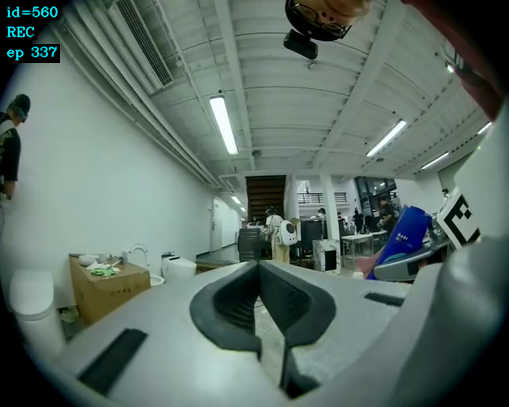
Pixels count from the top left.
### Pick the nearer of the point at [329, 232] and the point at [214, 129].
point at [214, 129]

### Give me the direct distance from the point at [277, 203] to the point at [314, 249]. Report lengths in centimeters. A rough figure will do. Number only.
228

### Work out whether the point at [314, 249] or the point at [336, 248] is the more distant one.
point at [314, 249]

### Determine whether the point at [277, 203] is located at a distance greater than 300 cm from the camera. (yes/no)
Yes

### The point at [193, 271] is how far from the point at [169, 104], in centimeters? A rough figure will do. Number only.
286

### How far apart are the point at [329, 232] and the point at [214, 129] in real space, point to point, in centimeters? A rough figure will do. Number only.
358

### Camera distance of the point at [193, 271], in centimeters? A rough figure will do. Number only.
182

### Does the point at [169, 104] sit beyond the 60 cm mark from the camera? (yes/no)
Yes

